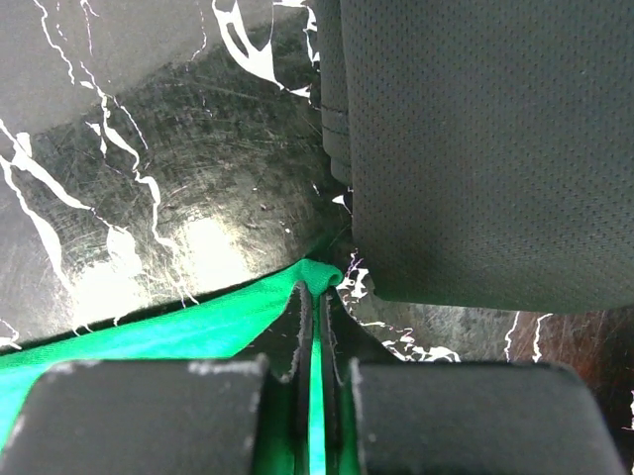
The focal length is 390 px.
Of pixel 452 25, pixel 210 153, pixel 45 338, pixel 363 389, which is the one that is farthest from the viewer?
pixel 45 338

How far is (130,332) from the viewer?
0.158 metres

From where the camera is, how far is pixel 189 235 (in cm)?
14.6

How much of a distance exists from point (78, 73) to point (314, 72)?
0.077 meters

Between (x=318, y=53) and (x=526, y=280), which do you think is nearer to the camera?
(x=526, y=280)

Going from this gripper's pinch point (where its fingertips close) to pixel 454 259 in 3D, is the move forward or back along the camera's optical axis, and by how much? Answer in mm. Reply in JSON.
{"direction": "back", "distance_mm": 56}

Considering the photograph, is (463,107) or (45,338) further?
(45,338)

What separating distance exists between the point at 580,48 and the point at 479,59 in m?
0.017

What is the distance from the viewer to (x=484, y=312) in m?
0.158

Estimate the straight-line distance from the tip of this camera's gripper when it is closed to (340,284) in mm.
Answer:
10

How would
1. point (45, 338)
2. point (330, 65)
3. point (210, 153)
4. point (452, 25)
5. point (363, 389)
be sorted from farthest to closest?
point (45, 338) → point (210, 153) → point (330, 65) → point (452, 25) → point (363, 389)

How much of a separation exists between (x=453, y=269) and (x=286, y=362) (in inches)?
1.82

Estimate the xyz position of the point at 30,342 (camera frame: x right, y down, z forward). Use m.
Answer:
(-0.125, 0.044, 0.165)

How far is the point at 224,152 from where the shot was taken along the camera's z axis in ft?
0.441

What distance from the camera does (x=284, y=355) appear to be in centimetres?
8.0

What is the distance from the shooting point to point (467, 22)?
2.97 inches

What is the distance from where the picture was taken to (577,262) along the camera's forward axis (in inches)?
3.38

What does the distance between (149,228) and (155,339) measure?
0.047m

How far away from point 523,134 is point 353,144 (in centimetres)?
3.6

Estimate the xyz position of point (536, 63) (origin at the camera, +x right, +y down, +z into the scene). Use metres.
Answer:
(0.042, -0.034, 0.074)

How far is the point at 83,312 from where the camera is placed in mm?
159

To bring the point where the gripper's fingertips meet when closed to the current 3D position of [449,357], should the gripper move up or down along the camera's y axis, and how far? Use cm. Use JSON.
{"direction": "down", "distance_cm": 3.0}

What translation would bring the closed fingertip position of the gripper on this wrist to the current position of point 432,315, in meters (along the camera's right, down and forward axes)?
(0.047, 0.011, 0.009)

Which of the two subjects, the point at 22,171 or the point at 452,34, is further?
the point at 22,171

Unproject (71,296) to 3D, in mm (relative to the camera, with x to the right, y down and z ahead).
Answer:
(-101, 22, 156)

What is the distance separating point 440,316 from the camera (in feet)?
0.519

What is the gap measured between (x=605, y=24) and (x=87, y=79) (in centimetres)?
14.0
